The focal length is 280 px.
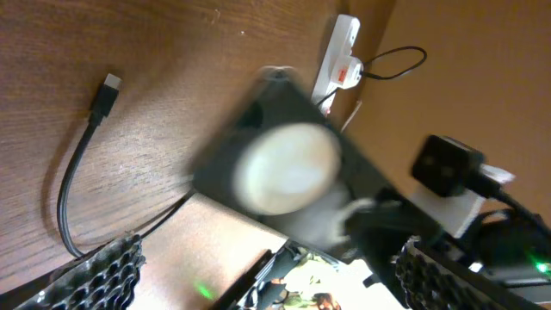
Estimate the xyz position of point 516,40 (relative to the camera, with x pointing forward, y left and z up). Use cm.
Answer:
(63.3, -55.0, 26.2)

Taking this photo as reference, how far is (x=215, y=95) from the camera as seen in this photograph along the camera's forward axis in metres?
0.265

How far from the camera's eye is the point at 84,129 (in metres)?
0.171

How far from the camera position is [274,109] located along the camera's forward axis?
0.407 ft

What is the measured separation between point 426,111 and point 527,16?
279 millimetres

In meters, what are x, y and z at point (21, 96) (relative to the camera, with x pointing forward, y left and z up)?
(0.138, 0.126, 0.030)

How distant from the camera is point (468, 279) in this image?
68mm

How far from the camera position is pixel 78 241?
20.3cm

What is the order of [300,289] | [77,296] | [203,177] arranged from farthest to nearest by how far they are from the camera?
1. [300,289]
2. [203,177]
3. [77,296]

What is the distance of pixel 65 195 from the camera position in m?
0.175

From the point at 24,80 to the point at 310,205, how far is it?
0.160 meters

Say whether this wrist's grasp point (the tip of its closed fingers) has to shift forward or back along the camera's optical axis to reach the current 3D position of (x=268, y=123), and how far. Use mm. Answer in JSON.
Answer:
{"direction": "forward", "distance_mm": 30}

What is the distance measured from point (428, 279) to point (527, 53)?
80.2 cm

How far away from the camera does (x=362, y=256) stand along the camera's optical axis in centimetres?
20.2

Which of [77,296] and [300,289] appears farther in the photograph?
[300,289]

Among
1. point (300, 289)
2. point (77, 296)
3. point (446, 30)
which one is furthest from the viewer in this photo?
point (300, 289)

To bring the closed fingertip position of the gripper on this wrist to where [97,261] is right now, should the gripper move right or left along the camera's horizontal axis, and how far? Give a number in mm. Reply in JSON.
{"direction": "left", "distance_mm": 46}

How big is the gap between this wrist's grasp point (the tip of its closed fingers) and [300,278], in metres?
2.884

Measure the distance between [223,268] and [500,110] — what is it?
727mm

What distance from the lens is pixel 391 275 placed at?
20.9 centimetres

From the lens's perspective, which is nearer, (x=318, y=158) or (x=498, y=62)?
(x=318, y=158)

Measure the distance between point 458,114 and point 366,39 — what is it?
31.9 centimetres

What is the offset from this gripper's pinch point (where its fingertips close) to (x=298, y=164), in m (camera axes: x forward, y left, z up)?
(0.047, -0.012, 0.029)

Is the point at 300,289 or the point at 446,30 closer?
the point at 446,30

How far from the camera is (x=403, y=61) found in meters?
0.767

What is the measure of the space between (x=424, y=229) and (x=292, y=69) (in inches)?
10.26

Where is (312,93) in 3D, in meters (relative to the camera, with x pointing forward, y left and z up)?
(0.486, -0.064, 0.108)
